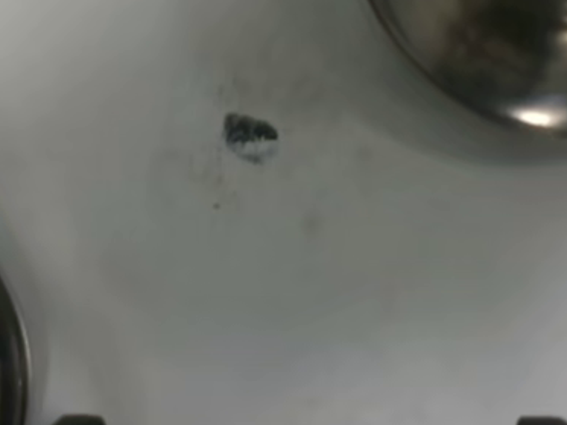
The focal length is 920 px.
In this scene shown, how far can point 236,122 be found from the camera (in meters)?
0.192

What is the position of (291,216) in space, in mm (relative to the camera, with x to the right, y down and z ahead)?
(2, 1, 189)

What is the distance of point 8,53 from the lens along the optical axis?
0.651 feet

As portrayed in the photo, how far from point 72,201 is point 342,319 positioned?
0.062 m

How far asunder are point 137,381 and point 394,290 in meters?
0.056

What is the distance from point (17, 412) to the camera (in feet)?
0.619

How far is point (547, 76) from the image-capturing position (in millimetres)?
180

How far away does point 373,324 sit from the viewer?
0.609ft

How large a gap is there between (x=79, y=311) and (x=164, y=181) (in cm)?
3.2

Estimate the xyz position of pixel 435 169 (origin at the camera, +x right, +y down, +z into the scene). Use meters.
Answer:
(0.031, -0.009, 0.188)

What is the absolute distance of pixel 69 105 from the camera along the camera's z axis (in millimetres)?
196

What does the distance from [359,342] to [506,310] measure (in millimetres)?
30

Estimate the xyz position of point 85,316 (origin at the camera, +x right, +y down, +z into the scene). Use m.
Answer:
(-0.041, 0.022, 0.192)

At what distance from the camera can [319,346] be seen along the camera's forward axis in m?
0.186

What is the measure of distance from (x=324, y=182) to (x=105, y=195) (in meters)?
0.046

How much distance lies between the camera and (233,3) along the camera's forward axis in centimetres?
19.5

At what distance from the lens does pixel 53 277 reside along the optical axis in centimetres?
19.3
